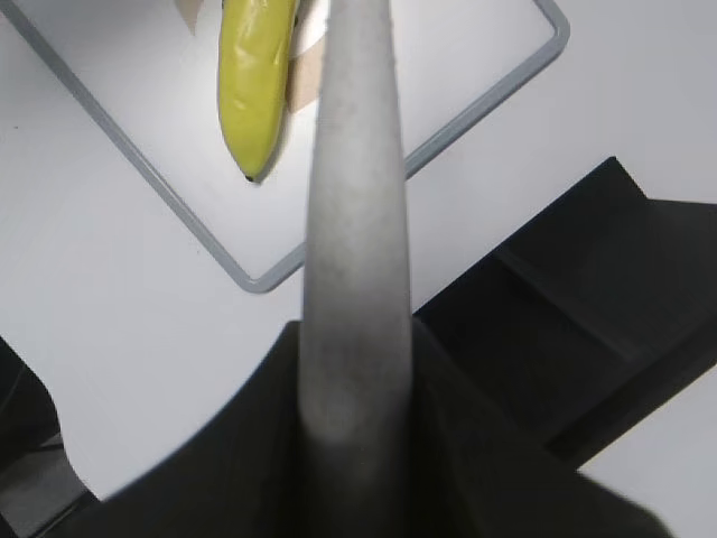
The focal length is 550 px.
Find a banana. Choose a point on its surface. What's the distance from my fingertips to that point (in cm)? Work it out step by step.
Where the fingertips would meet: pixel (355, 363), depth ≈ 12.1 cm
Banana: pixel (258, 27), depth ≈ 25.5 cm
Forward = object depth - fingertip depth = 25.5 - 12.1 = 13.4 cm
Right of the fingertips ≈ -4.6 cm
Down from the fingertips ≈ -12.7 cm
Distance = sqrt(forward^2 + right^2 + down^2) = sqrt(13.4^2 + (-4.6)^2 + (-12.7)^2) = 19.0 cm
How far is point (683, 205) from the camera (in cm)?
25.3
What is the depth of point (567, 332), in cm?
22.6
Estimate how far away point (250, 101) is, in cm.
26.4
